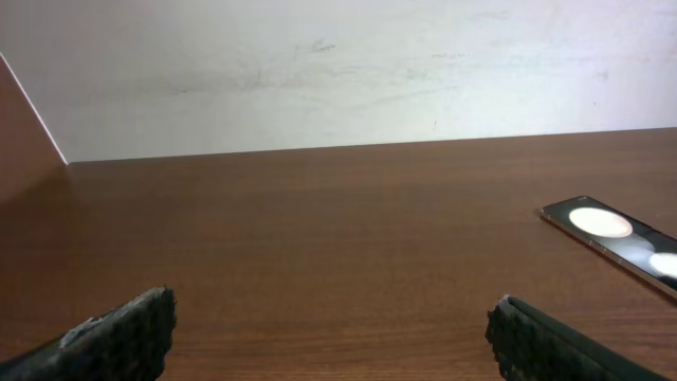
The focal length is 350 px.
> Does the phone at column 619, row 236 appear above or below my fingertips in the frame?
above
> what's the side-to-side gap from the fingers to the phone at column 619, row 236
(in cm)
right 28.3 centimetres
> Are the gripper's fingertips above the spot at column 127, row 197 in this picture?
no
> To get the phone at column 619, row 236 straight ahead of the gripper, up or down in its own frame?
down
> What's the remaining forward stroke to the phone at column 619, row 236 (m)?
about 0.218 metres
